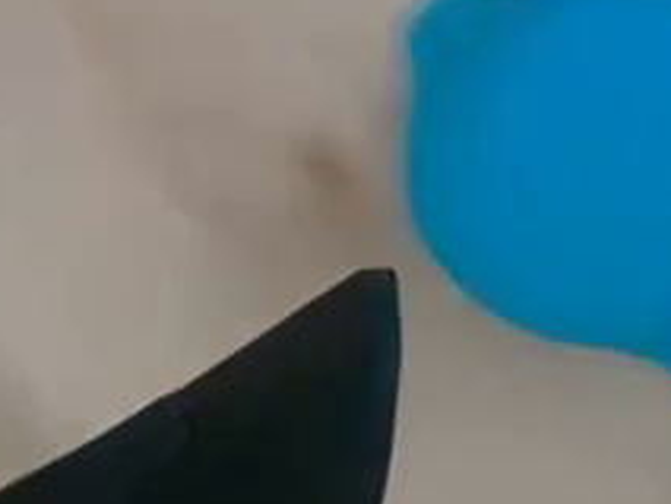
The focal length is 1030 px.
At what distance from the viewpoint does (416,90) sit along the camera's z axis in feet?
0.64

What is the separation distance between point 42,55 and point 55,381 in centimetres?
6.2

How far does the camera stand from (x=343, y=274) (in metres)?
0.20

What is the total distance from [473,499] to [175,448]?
143mm

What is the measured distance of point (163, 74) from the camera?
20.1 cm

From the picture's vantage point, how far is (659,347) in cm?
16.4

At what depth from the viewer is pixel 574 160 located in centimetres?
15.3

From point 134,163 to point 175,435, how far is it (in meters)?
0.14

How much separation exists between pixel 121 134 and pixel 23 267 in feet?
0.10

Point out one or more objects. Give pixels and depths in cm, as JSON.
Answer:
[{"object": "light blue cup", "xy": [606, 175], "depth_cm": 15.3}]

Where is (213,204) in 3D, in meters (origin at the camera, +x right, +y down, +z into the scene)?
(-0.022, -0.010, 0.203)

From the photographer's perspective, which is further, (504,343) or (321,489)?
(504,343)

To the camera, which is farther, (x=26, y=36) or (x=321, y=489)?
(x=26, y=36)

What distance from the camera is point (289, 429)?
0.07 m

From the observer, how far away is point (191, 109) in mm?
201

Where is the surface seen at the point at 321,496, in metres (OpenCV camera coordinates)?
(-0.001, 0.018, 0.082)

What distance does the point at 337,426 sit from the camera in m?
0.08
